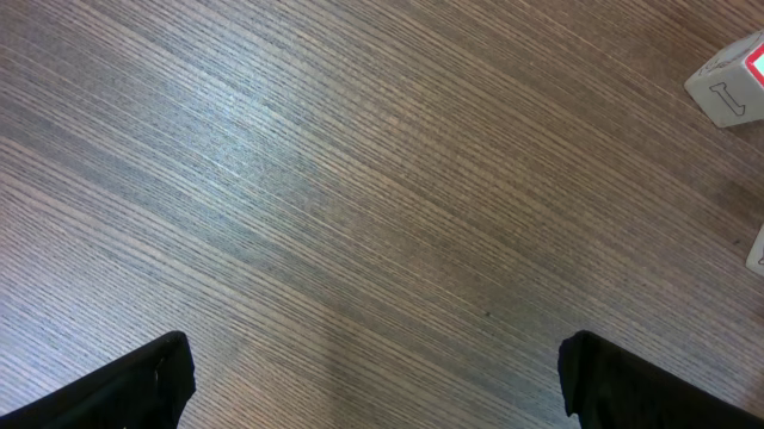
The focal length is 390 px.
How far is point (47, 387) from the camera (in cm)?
18.3
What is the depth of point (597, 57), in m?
0.20
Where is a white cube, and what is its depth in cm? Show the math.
Pixel: (725, 87)
Edge pixels: (724, 49), (724, 126)
Apparent span = 126 - 49 = 77 px
True span: about 3.7 cm
Depth = focal length * true span / apparent span = 390 * 3.7 / 77 = 18.7 cm
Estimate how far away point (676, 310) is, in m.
0.20
